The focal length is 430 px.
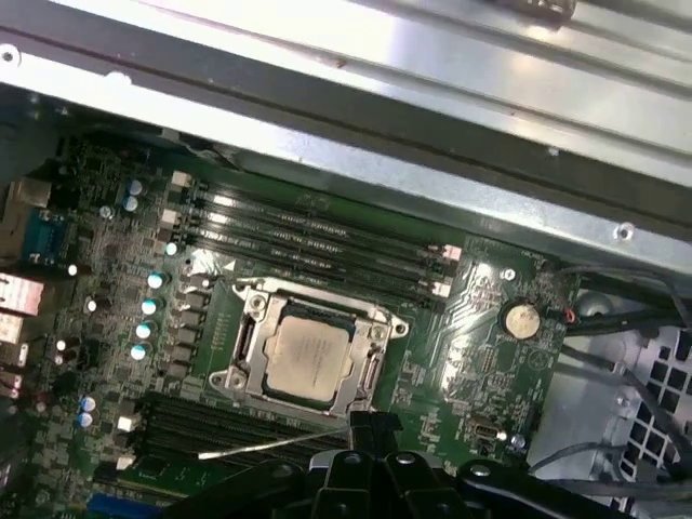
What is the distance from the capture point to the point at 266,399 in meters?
0.248

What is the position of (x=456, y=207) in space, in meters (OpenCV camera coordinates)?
(0.025, -0.013, 0.096)

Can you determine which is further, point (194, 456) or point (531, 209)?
point (194, 456)

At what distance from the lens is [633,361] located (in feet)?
0.908

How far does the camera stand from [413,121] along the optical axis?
9.3 cm

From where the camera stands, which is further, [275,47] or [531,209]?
[275,47]

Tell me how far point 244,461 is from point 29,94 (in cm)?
21.9

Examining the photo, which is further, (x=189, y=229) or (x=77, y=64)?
(x=189, y=229)

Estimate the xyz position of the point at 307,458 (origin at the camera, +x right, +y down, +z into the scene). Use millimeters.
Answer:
(-21, 113, 250)

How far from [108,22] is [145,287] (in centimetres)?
18.0

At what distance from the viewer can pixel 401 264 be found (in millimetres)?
247

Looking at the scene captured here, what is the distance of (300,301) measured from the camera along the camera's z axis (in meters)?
0.245

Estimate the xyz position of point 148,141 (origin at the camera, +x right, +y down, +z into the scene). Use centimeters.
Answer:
(-10.4, -6.6, 22.7)

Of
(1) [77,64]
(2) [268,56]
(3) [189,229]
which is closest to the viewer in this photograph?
(1) [77,64]

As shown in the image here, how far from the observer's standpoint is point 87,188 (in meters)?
0.240

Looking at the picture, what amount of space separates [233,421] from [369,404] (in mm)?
81

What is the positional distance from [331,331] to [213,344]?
70 millimetres

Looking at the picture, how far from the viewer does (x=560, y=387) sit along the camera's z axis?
27.3 cm

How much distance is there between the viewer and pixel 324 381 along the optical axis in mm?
244

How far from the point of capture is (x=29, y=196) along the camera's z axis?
21.5cm

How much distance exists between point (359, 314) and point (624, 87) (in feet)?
0.730

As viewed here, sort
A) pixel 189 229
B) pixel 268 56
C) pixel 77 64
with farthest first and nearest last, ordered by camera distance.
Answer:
pixel 268 56
pixel 189 229
pixel 77 64

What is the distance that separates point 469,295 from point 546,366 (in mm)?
65
